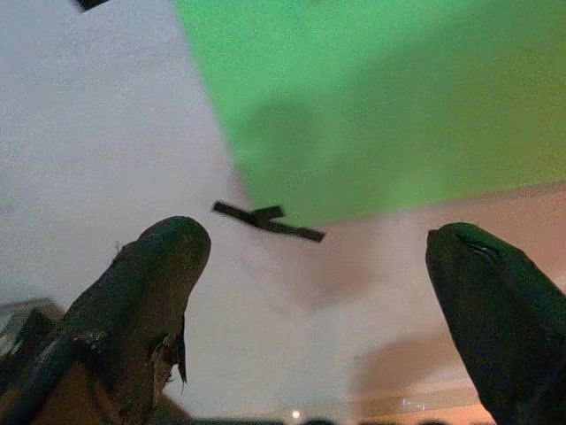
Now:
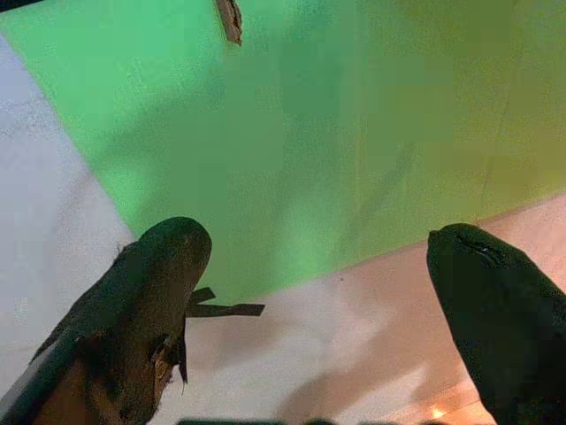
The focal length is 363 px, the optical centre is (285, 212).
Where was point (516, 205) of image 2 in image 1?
out of view
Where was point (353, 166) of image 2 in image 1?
[415, 118]
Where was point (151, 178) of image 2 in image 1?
[250, 109]
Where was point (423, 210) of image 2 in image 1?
[482, 172]
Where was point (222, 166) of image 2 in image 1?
[304, 105]
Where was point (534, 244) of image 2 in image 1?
out of view
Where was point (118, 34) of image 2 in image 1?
out of view
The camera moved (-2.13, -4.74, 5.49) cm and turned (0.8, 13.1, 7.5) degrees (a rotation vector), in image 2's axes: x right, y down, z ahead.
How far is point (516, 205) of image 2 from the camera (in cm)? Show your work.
Match in image 1: out of view, so can't triangulate
Depth by eye ≈ 33.7 cm
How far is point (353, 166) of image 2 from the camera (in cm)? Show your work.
Match in image 1: (415, 118)
Lens distortion: small
Without the rotation = (415, 118) rotated by (-0.8, -13.1, -7.5) degrees = (315, 118)
Shift in y = 118 − 166 = -48 px
Pixels from centre = 118 − 212 = -94 px
Depth = (focal length × move down − pixels from centre × move ahead) ÷ shift = (363 × (-4.74) − (-94) × 5.49) ÷ (-48) = (-1720.62 − (-516.06)) ÷ (-48) = -1204.56 ÷ (-48) = 25.1 cm
